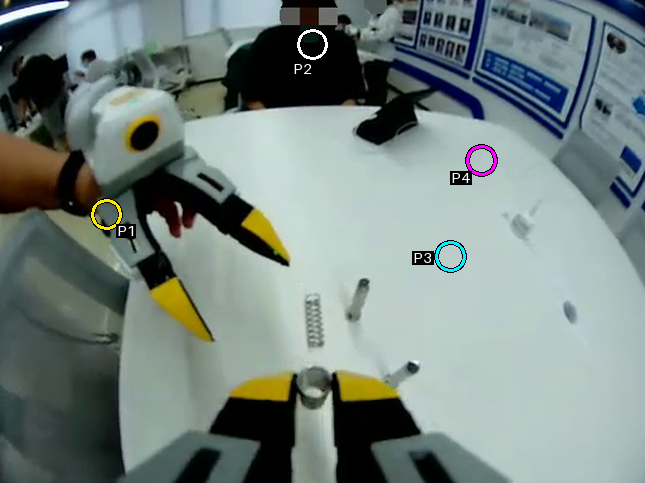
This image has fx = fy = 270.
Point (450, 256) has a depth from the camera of 32.2 centimetres.
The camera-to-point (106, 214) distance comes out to 14.1 centimetres.
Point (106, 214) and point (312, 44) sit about 97.6 centimetres from each other.
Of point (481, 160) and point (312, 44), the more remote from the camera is point (312, 44).
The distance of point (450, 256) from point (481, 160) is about 37.7 centimetres.
